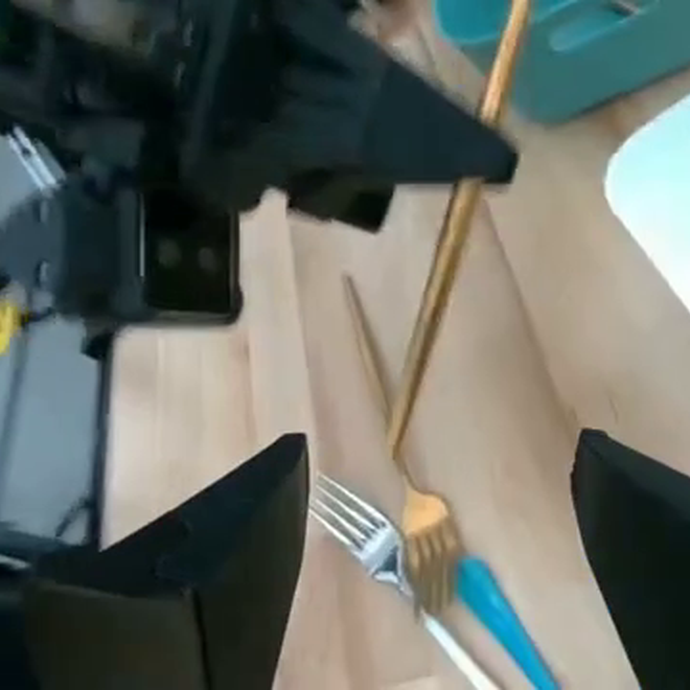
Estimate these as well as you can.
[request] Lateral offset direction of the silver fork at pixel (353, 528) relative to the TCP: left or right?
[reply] The silver fork at pixel (353, 528)? left.
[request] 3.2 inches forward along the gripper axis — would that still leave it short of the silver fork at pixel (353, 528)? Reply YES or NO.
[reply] YES.
